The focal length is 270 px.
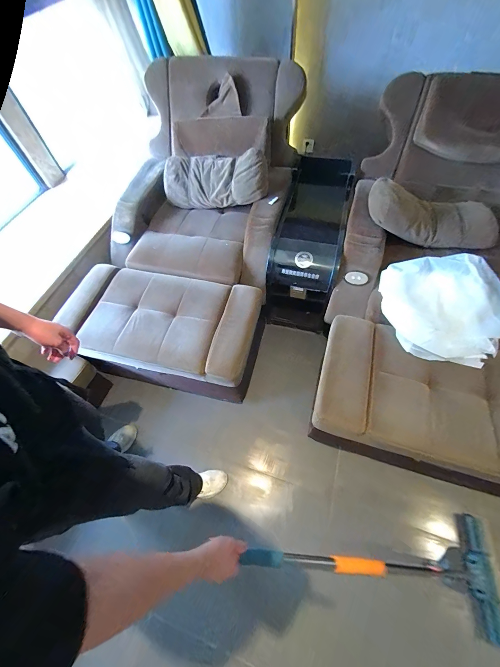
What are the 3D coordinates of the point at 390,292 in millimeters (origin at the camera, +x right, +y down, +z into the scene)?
(610, -178, 1177)

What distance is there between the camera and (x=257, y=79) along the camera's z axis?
1.342 meters

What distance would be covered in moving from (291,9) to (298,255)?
4.664 feet

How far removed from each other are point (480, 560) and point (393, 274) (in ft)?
3.717

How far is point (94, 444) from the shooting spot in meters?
0.573

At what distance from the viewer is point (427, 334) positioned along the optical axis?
1.022 m

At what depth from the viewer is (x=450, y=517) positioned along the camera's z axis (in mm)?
1131

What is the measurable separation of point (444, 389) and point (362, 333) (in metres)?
0.333

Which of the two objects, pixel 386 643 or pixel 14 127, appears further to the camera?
pixel 14 127

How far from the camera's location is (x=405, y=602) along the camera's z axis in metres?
1.248

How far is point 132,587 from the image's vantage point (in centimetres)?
36.6

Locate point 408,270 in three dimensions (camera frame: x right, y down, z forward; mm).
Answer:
(690, -276, 1185)

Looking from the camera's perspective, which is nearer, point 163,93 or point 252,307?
point 252,307

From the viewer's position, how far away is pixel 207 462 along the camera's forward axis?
135.9 centimetres

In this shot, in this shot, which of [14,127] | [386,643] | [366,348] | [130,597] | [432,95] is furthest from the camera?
[14,127]

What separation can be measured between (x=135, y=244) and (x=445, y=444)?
160.7 centimetres

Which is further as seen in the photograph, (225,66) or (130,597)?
(225,66)

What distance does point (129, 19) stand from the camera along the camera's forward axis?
168.3cm

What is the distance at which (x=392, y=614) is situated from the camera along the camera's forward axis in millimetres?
1224

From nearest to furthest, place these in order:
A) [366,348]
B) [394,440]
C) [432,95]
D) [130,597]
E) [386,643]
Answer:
[130,597]
[394,440]
[366,348]
[386,643]
[432,95]

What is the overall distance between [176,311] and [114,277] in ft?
1.317

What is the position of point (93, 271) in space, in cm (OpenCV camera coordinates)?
(-77.5, -30.8, 134.6)

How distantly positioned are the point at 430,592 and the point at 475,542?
439mm
